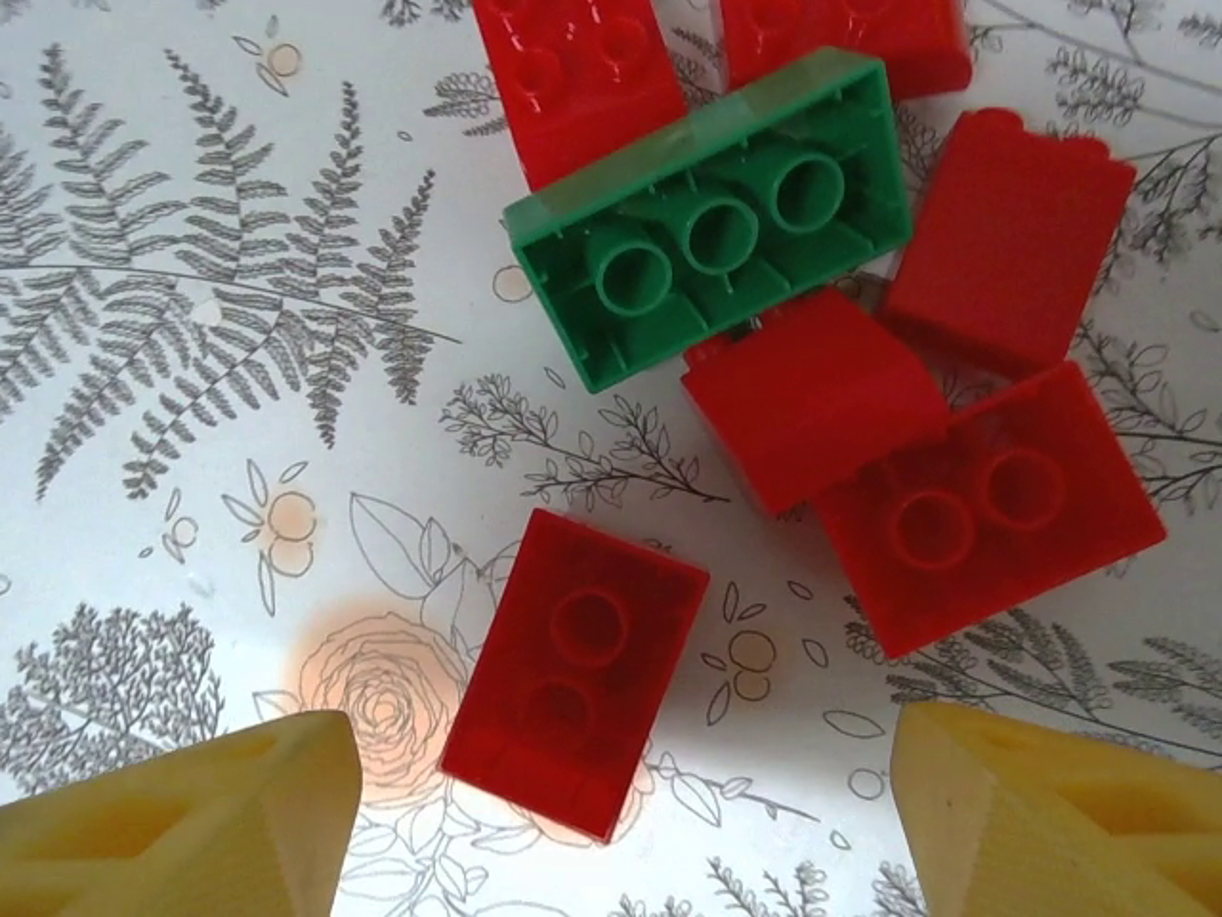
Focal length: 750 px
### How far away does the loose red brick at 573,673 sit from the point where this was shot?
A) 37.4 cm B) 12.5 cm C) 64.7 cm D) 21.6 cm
B

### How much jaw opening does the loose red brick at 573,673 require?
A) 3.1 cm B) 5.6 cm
A

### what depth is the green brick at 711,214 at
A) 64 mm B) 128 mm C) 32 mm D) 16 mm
B

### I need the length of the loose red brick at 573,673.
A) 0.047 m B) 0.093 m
A

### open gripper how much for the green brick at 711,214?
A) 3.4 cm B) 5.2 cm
A

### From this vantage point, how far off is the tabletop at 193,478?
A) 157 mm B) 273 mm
A

